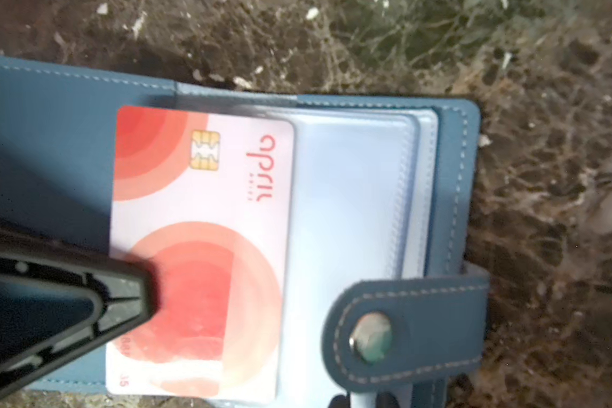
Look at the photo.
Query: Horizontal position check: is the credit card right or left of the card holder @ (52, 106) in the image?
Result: Right
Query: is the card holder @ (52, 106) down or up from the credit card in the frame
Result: Up
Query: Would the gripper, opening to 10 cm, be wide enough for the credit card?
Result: Yes
